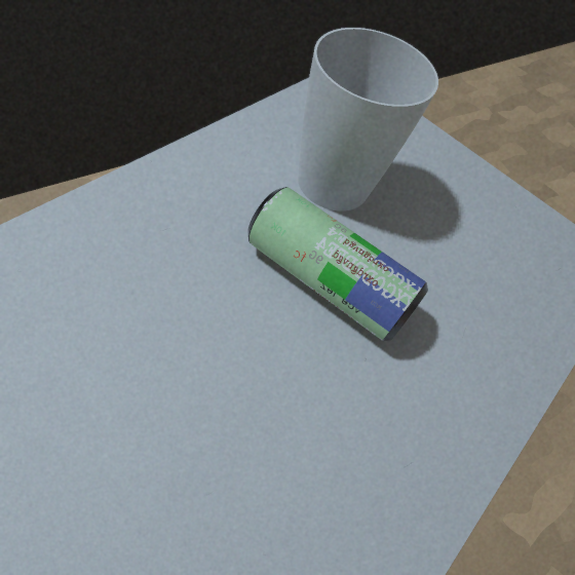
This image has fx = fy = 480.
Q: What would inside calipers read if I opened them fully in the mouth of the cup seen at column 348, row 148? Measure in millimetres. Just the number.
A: 90
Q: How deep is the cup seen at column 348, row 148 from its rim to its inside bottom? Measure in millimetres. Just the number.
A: 117
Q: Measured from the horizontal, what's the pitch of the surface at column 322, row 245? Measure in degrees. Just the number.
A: 29
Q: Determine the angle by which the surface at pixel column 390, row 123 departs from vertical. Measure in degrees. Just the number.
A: 3
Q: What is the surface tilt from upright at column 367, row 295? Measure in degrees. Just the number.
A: 39
